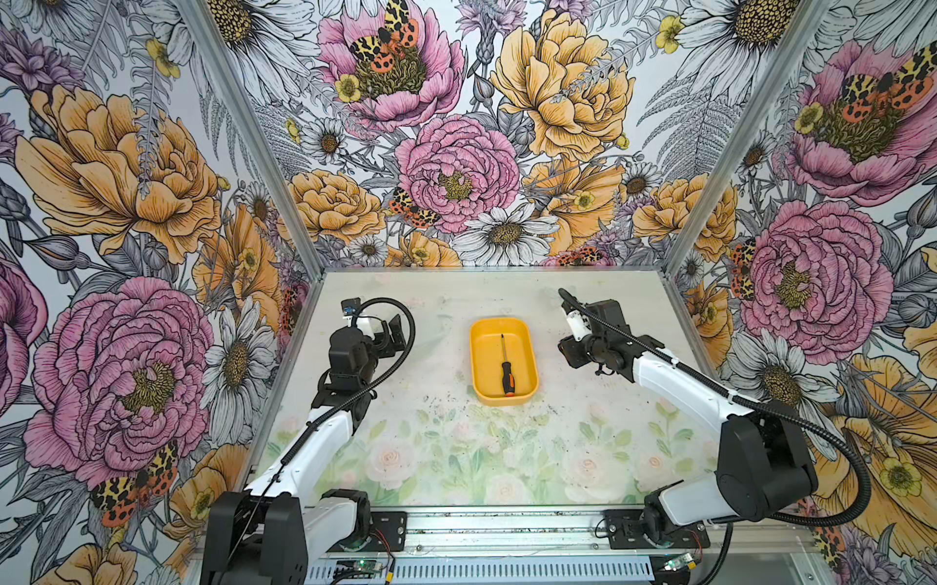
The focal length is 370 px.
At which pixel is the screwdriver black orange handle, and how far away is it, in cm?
(508, 386), 93.6 cm
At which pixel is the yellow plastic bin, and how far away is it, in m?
(488, 352), 1.044 m
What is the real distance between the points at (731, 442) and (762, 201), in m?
0.701
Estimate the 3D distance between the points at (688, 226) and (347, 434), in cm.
109.1
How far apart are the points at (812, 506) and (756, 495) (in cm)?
51.3
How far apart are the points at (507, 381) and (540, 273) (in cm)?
45.6
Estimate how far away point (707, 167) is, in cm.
100.3
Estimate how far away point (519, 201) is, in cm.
107.1
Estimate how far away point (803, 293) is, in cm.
77.0
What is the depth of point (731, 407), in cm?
47.7
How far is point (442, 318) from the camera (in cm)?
110.9
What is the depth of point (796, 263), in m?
0.788
